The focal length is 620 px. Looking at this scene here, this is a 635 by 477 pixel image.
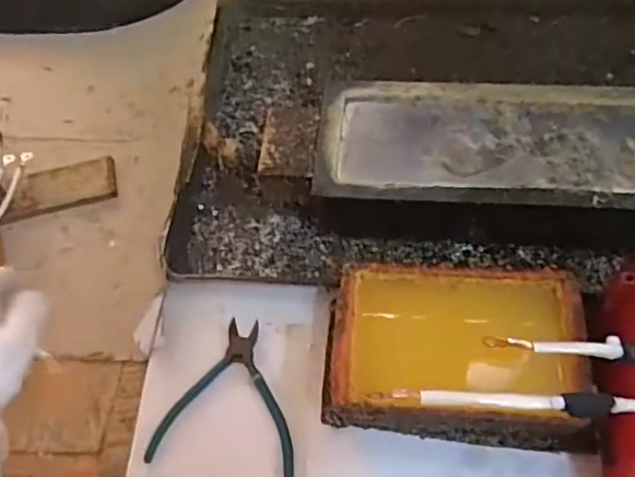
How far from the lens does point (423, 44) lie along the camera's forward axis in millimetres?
756

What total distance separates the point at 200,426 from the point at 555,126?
42.7 centimetres

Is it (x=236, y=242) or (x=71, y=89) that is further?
(x=71, y=89)

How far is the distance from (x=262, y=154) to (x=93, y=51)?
357mm

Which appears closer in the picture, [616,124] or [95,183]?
[616,124]

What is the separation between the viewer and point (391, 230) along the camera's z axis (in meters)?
0.621

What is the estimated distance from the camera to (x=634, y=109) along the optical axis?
1.892ft

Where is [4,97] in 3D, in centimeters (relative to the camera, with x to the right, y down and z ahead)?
(-38.8, -17.4, 80.3)

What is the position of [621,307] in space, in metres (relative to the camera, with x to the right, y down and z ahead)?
(0.242, 0.055, 0.475)

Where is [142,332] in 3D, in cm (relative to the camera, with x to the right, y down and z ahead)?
(-16.3, 8.8, 58.3)

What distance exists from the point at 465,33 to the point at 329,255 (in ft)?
1.134

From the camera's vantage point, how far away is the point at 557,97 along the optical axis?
1.976 feet

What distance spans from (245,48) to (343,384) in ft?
1.534

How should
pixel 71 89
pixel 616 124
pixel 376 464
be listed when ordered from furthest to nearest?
pixel 71 89
pixel 616 124
pixel 376 464

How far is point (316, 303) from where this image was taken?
58.9cm

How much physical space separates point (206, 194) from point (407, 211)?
0.217 m

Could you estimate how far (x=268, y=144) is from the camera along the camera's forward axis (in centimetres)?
60.7

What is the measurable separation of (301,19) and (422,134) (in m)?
0.301

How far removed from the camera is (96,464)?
55.7cm

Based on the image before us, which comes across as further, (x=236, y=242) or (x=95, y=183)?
(x=95, y=183)

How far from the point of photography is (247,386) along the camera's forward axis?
0.550m

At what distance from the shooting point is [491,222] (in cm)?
58.9

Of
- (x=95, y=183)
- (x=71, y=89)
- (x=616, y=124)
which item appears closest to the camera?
(x=616, y=124)
